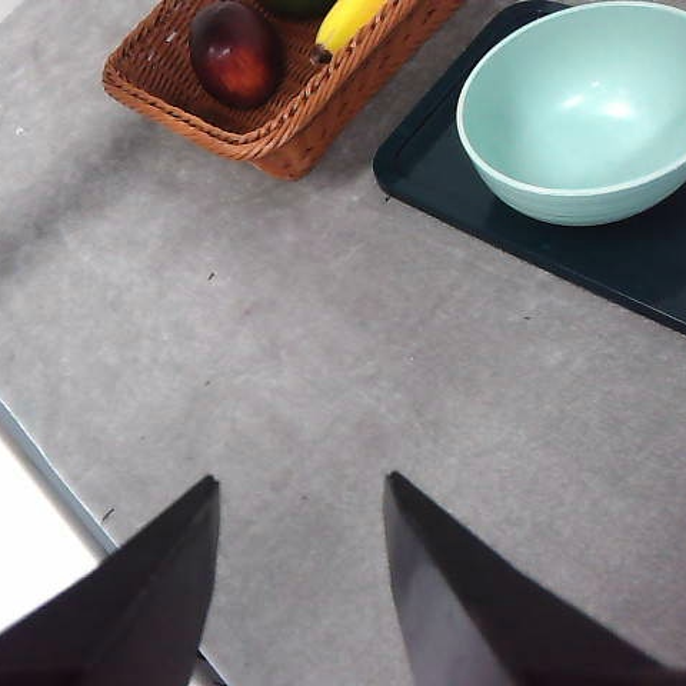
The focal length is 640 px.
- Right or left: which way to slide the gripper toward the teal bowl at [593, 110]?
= right
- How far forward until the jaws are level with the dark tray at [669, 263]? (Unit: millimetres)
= 196
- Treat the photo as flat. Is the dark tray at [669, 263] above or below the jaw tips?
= above
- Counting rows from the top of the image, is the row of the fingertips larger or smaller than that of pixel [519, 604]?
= smaller
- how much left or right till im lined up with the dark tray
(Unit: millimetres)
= right 176
